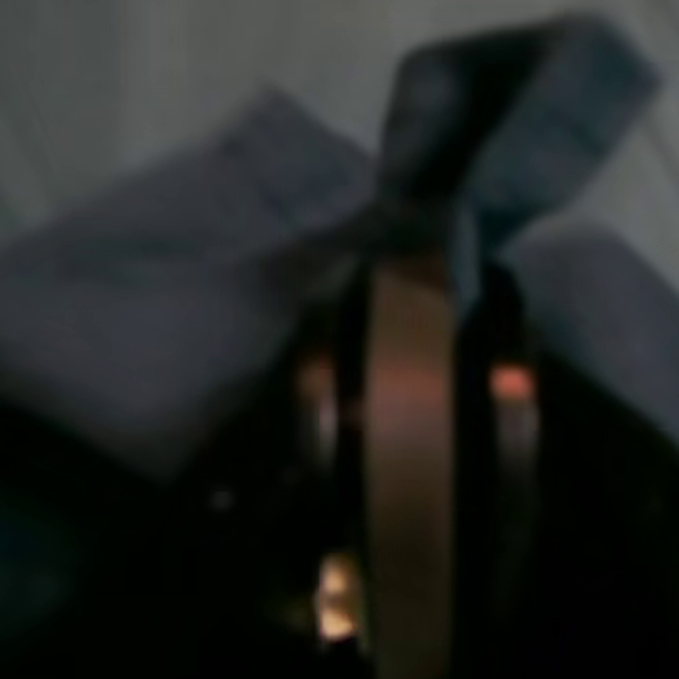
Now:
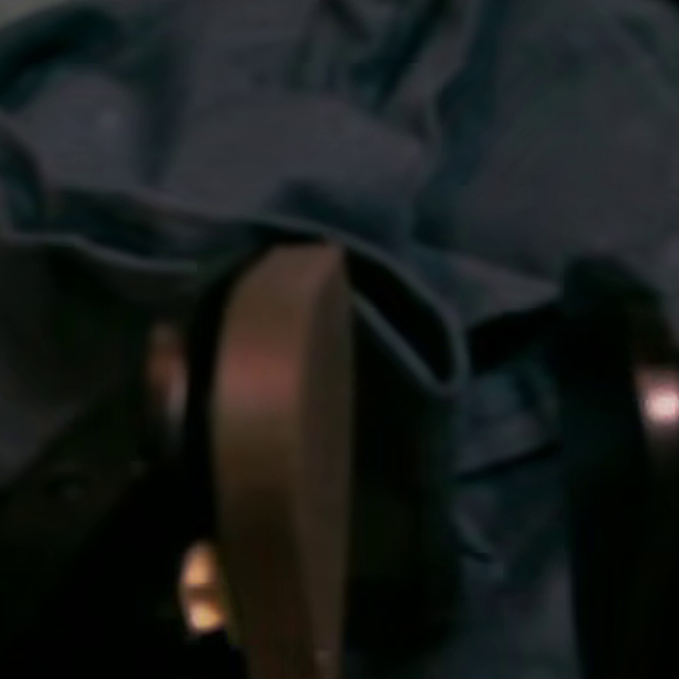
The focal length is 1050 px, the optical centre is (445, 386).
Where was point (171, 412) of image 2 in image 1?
on the gripper
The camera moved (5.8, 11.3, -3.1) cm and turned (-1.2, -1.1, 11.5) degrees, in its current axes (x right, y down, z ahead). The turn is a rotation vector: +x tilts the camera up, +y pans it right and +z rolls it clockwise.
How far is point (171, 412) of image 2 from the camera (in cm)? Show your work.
Match in image 1: it moves with the camera, so can't triangulate
Estimated depth ≈ 8.8 cm
